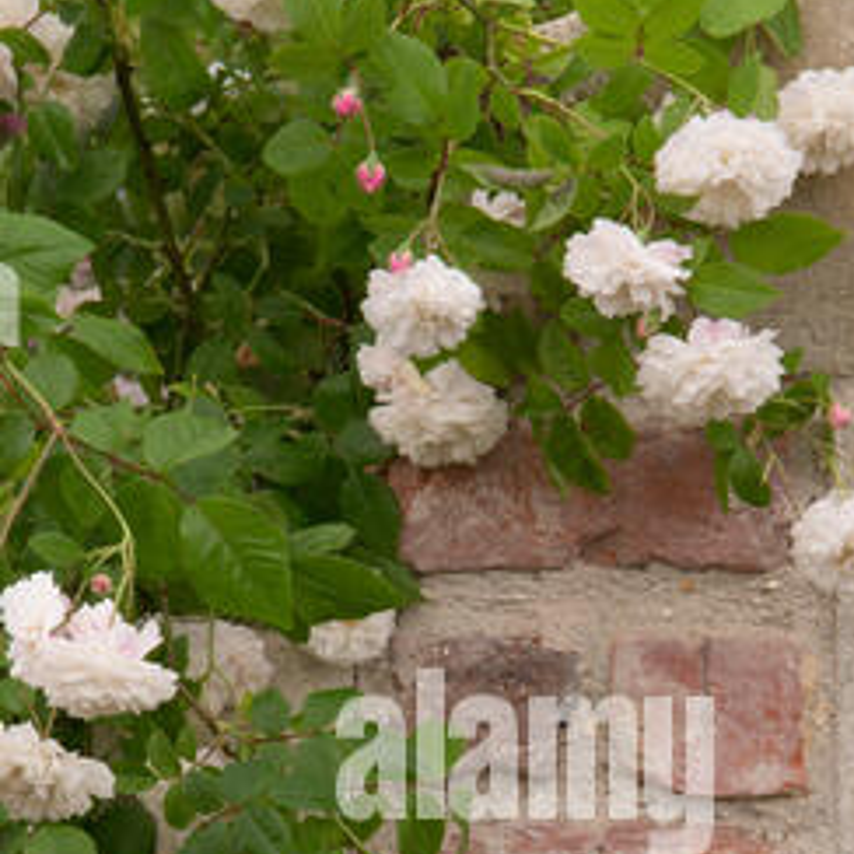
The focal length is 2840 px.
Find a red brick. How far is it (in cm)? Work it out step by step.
Pixel: (582, 519)
Edges: (404, 509), (785, 519)
Apparent span = √((785 - 404)² + (519 - 509)²) = 381 px
Actual span ≈ 21.0 cm
Distance from the camera = focal length · actual span / apparent span = 2840 · 21.0 / 381 = 156.5 cm
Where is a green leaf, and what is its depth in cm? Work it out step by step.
Pixel: (236, 561)
Edges: (201, 502), (285, 628)
Apparent span = √((285 - 201)² + (628 - 502)²) = 151 px
Actual span ≈ 7.1 cm
Distance from the camera = focal length · actual span / apparent span = 2840 · 7.1 / 151 = 133.5 cm
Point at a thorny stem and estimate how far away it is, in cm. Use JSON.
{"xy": [148, 162], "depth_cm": 159.4}
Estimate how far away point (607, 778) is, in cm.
153.8
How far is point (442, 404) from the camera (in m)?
1.529
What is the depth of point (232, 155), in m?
1.615
